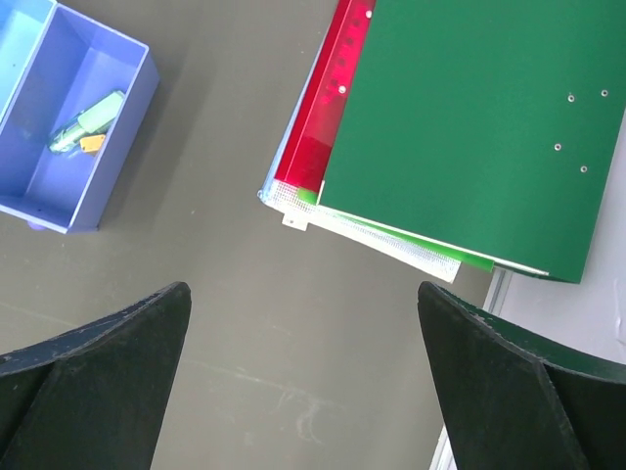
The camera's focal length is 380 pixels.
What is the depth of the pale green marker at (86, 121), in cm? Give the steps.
Real size: about 2.2 cm
Edge pixels: (81, 113), (94, 133)
Apparent size = sqrt((94 - 81)^2 + (133 - 113)^2) = 24 px
Distance from the camera = focal length * real size / apparent size = 380 * 2.2 / 24 = 34.8 cm
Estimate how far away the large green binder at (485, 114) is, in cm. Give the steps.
Real size: about 27.8 cm
Edge pixels: (354, 80), (614, 147)
Apparent size = sqrt((614 - 354)^2 + (147 - 80)^2) = 268 px
Distance from the camera = focal length * real size / apparent size = 380 * 27.8 / 268 = 39.4 cm
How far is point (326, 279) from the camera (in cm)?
41.6
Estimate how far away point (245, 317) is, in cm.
40.2
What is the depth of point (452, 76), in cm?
39.6
